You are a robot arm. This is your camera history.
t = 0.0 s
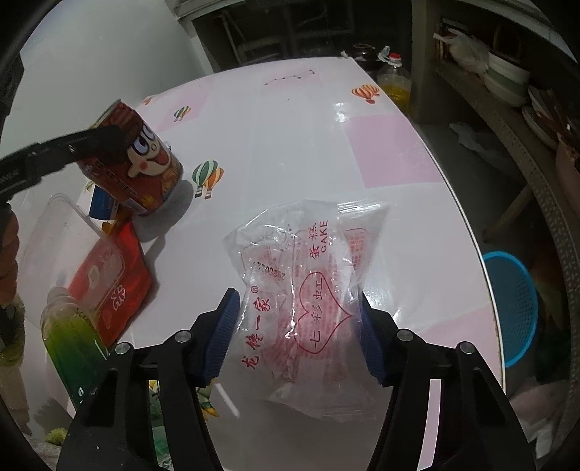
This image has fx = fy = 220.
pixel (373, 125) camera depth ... 18cm
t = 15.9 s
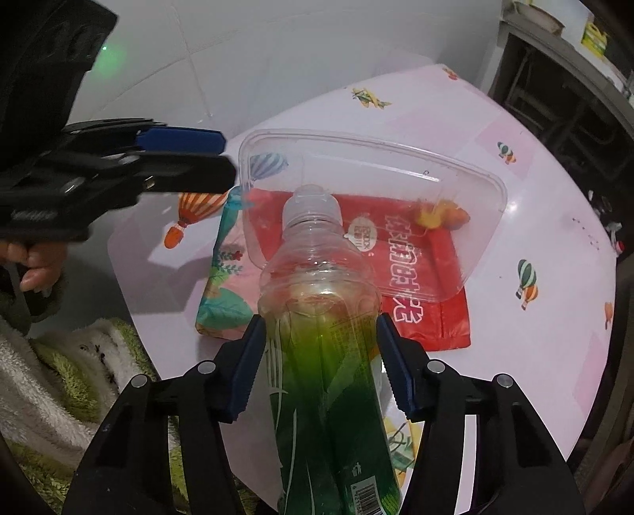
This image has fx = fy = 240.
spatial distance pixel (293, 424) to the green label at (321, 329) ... 4cm
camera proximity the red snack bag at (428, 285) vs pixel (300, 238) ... pixel (300, 238)
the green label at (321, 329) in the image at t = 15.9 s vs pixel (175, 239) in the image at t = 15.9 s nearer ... the green label at (321, 329) in the image at t = 15.9 s
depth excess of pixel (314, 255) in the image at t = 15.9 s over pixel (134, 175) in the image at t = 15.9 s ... 6cm
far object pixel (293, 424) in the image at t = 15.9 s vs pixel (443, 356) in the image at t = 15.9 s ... pixel (443, 356) in the image at t = 15.9 s
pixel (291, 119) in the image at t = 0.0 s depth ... 20cm
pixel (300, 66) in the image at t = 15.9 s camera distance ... 32cm
